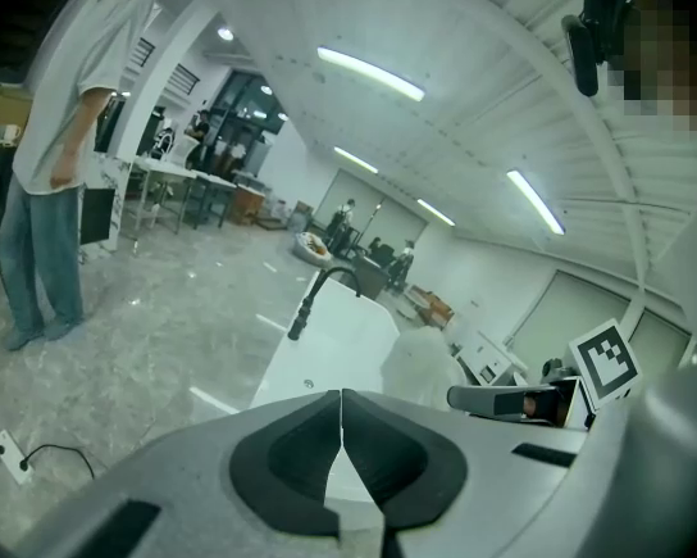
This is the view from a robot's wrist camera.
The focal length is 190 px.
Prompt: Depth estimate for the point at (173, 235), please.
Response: 186.0 centimetres.

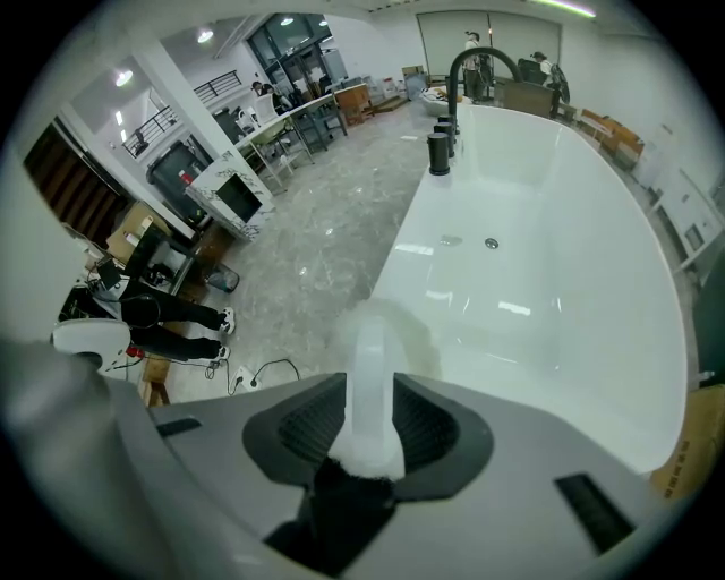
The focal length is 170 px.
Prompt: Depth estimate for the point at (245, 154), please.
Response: 151.1 centimetres.

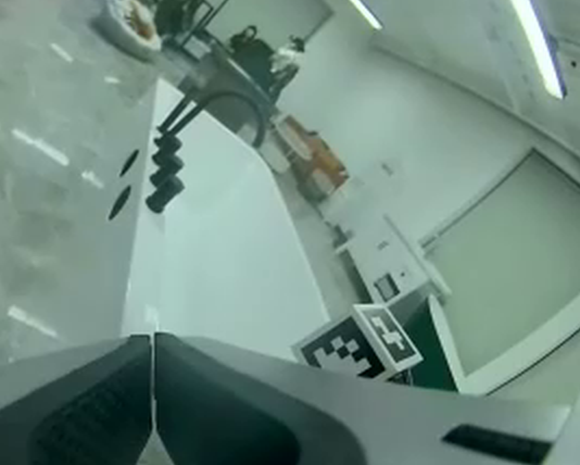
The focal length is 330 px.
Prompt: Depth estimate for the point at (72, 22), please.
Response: 230.2 centimetres.

